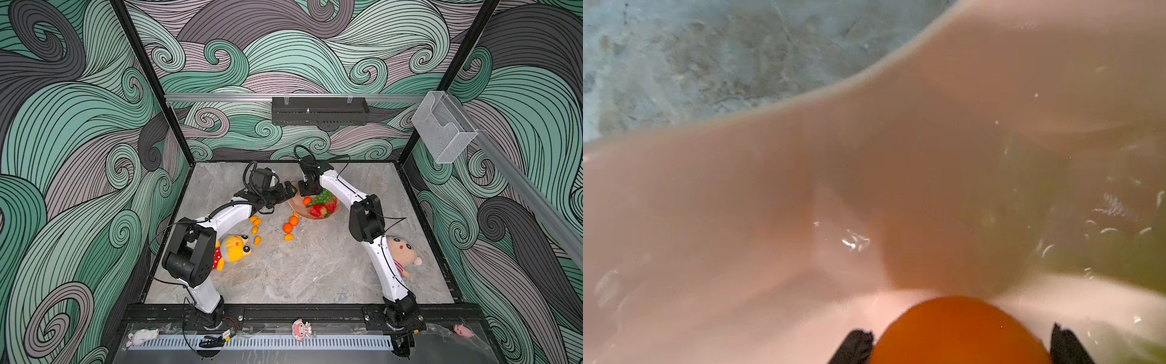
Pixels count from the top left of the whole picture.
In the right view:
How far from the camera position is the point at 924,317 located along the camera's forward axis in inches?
3.62

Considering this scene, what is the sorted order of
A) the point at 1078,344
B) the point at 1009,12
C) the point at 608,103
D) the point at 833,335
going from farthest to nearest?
the point at 608,103
the point at 833,335
the point at 1078,344
the point at 1009,12

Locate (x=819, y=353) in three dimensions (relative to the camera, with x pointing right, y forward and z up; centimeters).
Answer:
(-1.3, 11.8, -4.1)

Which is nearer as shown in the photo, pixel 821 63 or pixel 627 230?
pixel 627 230

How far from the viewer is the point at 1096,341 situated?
114mm

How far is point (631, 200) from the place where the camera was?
72mm

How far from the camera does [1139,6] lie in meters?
0.054

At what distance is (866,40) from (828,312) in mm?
71

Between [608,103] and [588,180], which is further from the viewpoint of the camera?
[608,103]

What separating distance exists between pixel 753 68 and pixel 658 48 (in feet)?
0.102

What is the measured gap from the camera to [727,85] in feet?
0.444

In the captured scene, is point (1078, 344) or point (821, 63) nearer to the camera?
point (1078, 344)

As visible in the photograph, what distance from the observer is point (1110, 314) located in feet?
0.357

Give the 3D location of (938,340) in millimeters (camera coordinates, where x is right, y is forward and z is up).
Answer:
(14, 88, -30)

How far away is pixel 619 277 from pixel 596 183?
18 mm

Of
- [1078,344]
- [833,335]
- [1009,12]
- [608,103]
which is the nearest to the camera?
[1009,12]

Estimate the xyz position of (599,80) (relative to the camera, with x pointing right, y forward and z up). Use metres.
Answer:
(-0.085, 0.146, 0.031)

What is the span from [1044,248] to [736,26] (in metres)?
0.109

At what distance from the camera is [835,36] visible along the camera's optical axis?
123 millimetres

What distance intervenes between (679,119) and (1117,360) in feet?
0.491

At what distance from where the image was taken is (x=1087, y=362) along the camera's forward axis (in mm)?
81

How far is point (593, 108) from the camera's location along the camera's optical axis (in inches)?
5.86
